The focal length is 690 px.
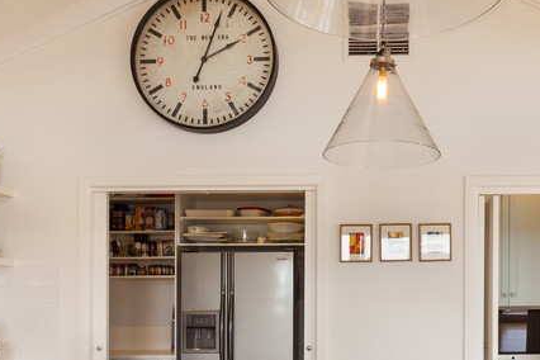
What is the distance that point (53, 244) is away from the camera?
4.37m

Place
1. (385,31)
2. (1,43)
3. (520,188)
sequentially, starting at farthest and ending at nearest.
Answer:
(1,43) → (520,188) → (385,31)

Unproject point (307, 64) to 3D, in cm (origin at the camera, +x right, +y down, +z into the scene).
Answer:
(24, -67, 420)

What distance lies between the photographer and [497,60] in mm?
3993

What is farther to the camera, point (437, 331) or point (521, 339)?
point (521, 339)

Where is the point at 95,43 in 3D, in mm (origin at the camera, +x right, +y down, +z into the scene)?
(-984, -780, 4498)

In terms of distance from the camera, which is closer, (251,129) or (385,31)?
(385,31)

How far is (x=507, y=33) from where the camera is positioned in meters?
4.01

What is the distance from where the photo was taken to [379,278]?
3951 mm

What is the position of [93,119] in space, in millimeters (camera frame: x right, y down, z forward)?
(-1002, -333, 4434)

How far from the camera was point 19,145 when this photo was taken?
4493mm

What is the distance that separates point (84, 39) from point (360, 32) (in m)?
3.22

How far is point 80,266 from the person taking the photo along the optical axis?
4.32 m

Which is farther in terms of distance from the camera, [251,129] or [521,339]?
[521,339]

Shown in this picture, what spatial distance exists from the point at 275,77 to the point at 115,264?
2.50 meters

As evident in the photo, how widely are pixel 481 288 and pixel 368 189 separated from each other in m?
0.88

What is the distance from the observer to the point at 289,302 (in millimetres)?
5296

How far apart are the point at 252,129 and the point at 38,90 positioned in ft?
4.23

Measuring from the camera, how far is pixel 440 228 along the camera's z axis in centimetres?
390

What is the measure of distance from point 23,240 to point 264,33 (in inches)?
73.5

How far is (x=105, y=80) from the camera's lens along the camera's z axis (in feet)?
14.6

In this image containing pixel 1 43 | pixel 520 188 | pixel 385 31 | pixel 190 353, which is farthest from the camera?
pixel 190 353

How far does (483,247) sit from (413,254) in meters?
0.43
